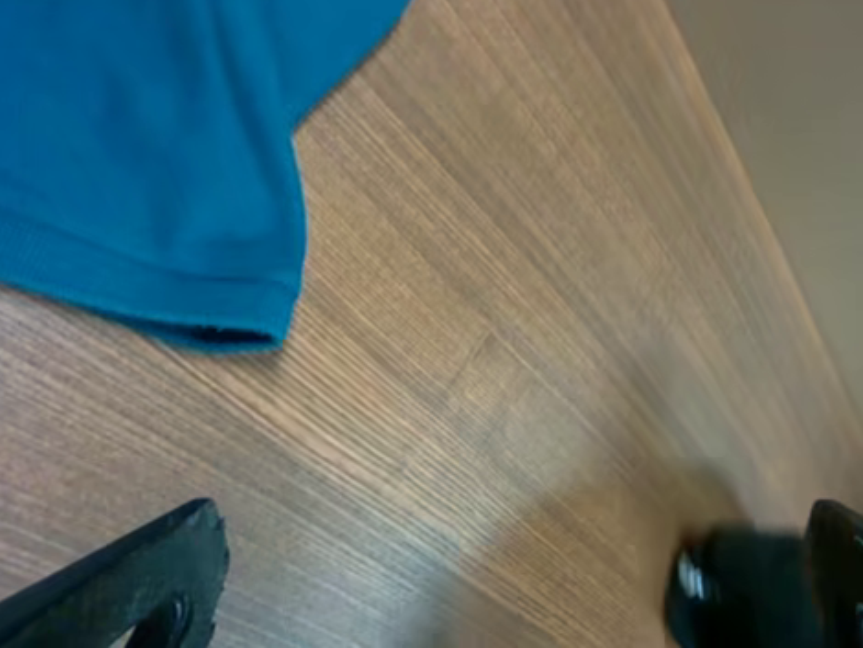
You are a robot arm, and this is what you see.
fingertip advance needed to reach the bright blue soft T-shirt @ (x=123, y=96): 12.0 cm
the bright blue soft T-shirt in-plane TCP correction: left: 12.0 cm / up: 5.4 cm
